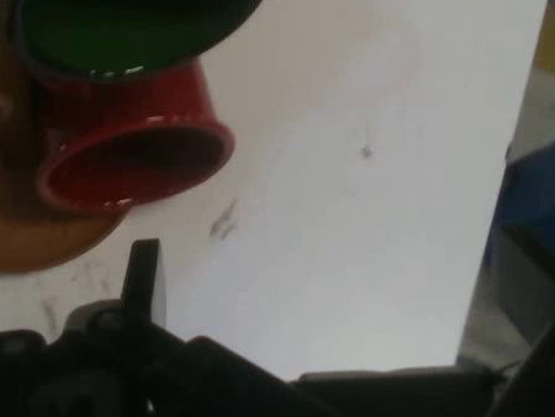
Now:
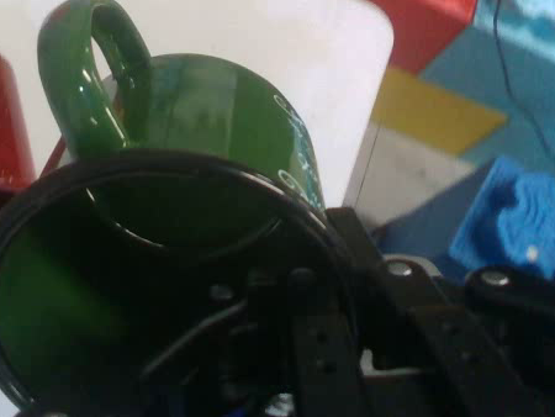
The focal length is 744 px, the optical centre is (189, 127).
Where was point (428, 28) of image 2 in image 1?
out of view
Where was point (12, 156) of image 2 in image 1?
[197, 90]
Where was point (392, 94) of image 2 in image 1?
hidden
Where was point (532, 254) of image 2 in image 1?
out of view
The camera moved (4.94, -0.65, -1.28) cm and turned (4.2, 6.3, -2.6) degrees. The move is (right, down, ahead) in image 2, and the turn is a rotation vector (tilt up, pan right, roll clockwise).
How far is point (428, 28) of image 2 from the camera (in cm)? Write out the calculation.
Same point in image 1: out of view, so can't triangulate
Depth by eye ~ 103.7 cm
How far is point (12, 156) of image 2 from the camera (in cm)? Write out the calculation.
Same point in image 1: (197, 90)
Lens distortion: small
Without the rotation = (197, 90) rotated by (-4.2, -6.3, 2.6) degrees = (115, 143)
Parallax in x = 115 - 12 = 103 px
Pixels from centre = 115 - 189 = -74 px
Depth = (focal length * move right - pixels from centre * move ahead) / parallax = (744 * 4.94 - (-74) * (-1.28)) / 103 = (3675.36 - 94.72) / 103 = 3580.64 / 103 = 34.8 cm
